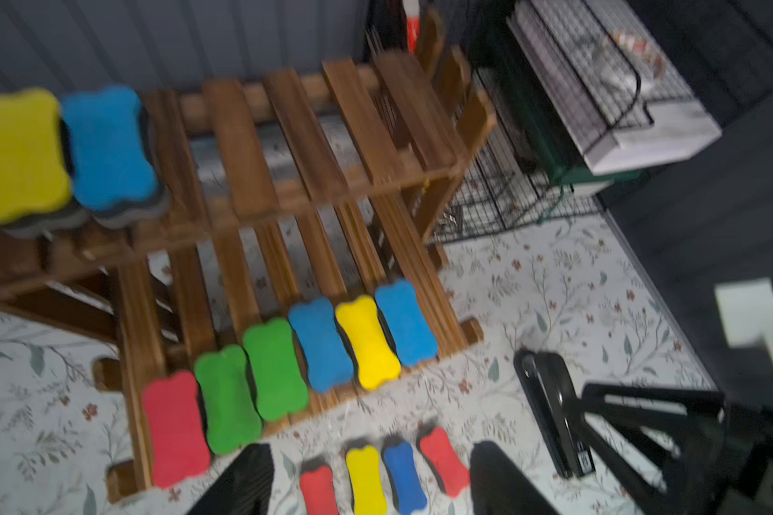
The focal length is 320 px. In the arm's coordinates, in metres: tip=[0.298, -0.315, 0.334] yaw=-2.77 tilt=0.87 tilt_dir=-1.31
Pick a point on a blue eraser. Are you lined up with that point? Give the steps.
Blue eraser: at (396, 296)
Going straight down, the gripper lands at: (333, 427)
Offset right in the picture ≈ 0.048 m
Offset up in the picture ≈ 0.104 m
Picture right, in the arm's axes = (cos(yaw), sin(yaw)) = (cos(-2.77), sin(-2.77)) = (-0.932, -0.363)
Picture up, in the arm's axes = (-sin(yaw), cos(yaw)) = (0.363, -0.932)
Move = offset right × picture right + offset up × picture up = 0.048 × (-0.932, -0.363) + 0.104 × (0.363, -0.932) = (-0.007, -0.114) m
New position = tip + move = (0.298, -0.315) + (-0.007, -0.114) = (0.291, -0.429) m
Distance to move = √((-0.007)² + (-0.114)²) = 0.114 m
Lined up (within 0.02 m)? 0.114 ≥ 0.02, so no
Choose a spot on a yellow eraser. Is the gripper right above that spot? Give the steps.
Yellow eraser: at (355, 314)
Going straight down, the gripper lands at: (333, 427)
Offset right in the picture ≈ 0.011 m
Offset up in the picture ≈ 0.087 m
Picture right, in the arm's axes = (cos(yaw), sin(yaw)) = (cos(-2.77), sin(-2.77)) = (-0.932, -0.363)
Picture up, in the arm's axes = (-sin(yaw), cos(yaw)) = (0.363, -0.932)
Move = offset right × picture right + offset up × picture up = 0.011 × (-0.932, -0.363) + 0.087 × (0.363, -0.932) = (0.021, -0.085) m
New position = tip + move = (0.298, -0.315) + (0.021, -0.085) = (0.319, -0.400) m
Distance to move = √(0.021² + (-0.085)²) = 0.088 m
Lined up (within 0.02 m)? 0.088 ≥ 0.02, so no
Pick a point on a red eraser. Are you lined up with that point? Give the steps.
Red eraser: at (181, 452)
Going straight down, the gripper lands at: (333, 427)
Offset right in the picture ≈ -0.110 m
Offset up in the picture ≈ -0.011 m
Picture right, in the arm's axes = (cos(yaw), sin(yaw)) = (cos(-2.77), sin(-2.77)) = (-0.932, -0.363)
Picture up, in the arm's axes = (-sin(yaw), cos(yaw)) = (0.363, -0.932)
Move = offset right × picture right + offset up × picture up = -0.110 × (-0.932, -0.363) + (-0.011) × (0.363, -0.932) = (0.099, 0.050) m
New position = tip + move = (0.298, -0.315) + (0.099, 0.050) = (0.397, -0.265) m
Distance to move = √(0.099² + 0.050²) = 0.111 m
Lined up (within 0.02 m)? 0.111 ≥ 0.02, so no
